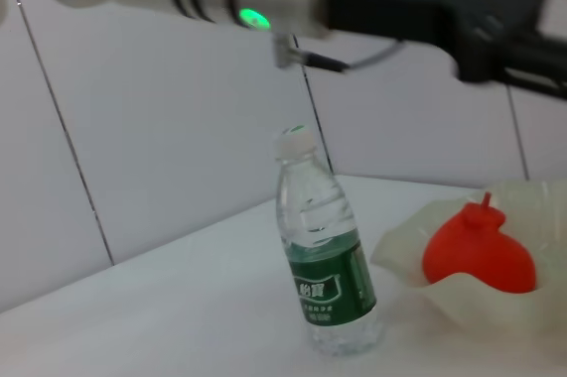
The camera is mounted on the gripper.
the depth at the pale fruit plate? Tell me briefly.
Looks like 42.9 centimetres.

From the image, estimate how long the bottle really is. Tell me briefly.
About 17.9 centimetres, I think.

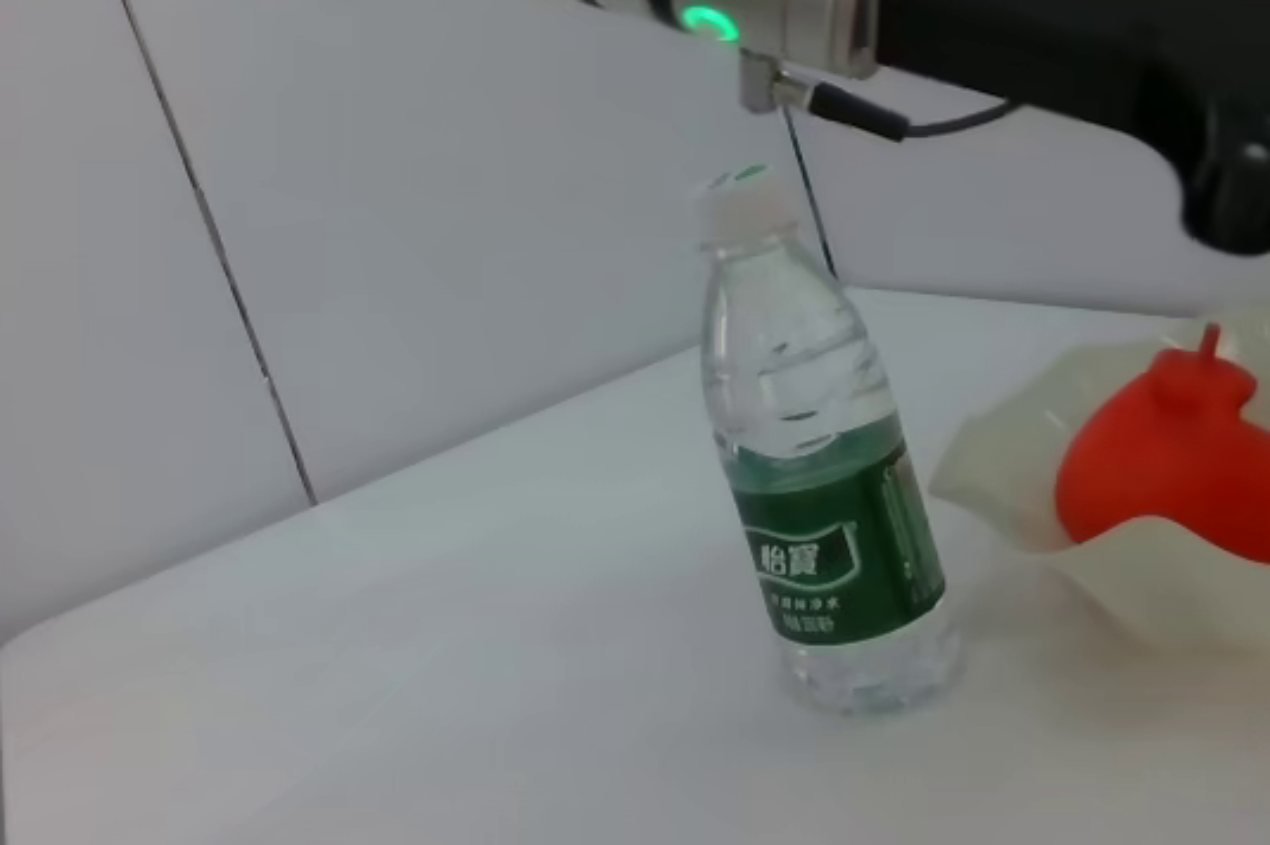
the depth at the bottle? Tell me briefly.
Looks like 44.5 centimetres.

